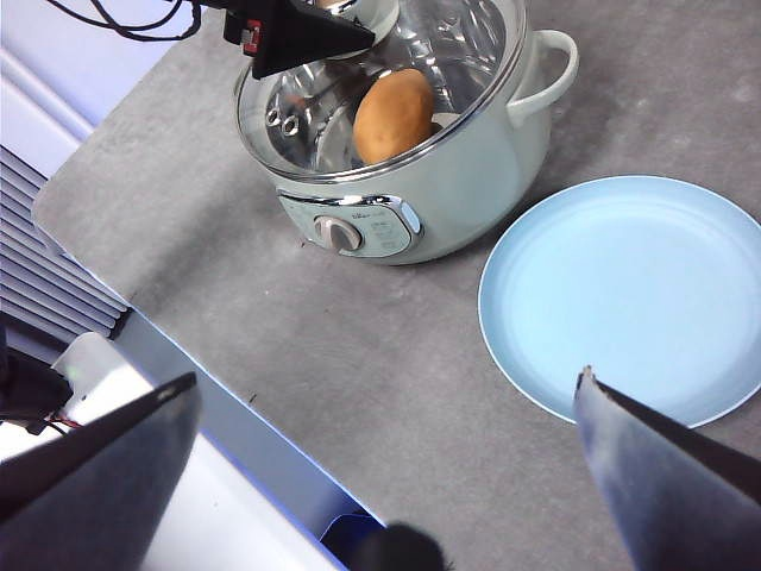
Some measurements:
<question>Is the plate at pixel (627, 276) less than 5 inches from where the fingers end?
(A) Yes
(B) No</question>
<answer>B</answer>
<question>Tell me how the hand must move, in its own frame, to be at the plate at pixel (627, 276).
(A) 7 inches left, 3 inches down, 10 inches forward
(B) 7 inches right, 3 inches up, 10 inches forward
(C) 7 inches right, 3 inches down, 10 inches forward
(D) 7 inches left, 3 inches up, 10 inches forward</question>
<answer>C</answer>
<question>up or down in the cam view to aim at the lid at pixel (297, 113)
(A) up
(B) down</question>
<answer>A</answer>
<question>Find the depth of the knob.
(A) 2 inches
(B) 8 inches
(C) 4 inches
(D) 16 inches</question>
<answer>D</answer>
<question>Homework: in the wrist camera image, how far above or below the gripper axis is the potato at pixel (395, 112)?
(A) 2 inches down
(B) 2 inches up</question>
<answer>B</answer>
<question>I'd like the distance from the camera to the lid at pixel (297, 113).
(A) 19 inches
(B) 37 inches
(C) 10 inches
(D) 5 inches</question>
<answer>A</answer>
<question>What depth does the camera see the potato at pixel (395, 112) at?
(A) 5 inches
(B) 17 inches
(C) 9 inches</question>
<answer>B</answer>
